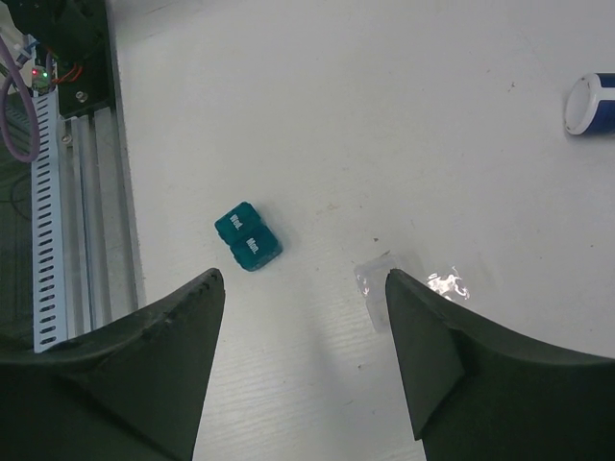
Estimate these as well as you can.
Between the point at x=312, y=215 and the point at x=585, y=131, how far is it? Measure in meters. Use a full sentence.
From the point at x=585, y=131 to the point at x=312, y=215 it is 0.249 m.
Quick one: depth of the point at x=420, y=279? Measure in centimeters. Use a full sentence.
Seen from the camera, the point at x=420, y=279 lies at a depth of 32.8 cm.
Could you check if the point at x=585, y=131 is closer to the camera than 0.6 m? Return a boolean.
True
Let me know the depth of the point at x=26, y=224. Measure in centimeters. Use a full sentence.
Seen from the camera, the point at x=26, y=224 lies at a depth of 45.2 cm.
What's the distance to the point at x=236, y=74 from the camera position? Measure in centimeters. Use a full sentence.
Relative to the camera, the point at x=236, y=74 sits at a depth of 43.1 cm.
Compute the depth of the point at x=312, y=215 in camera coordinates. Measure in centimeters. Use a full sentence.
The distance between the lens and the point at x=312, y=215 is 36.3 cm.
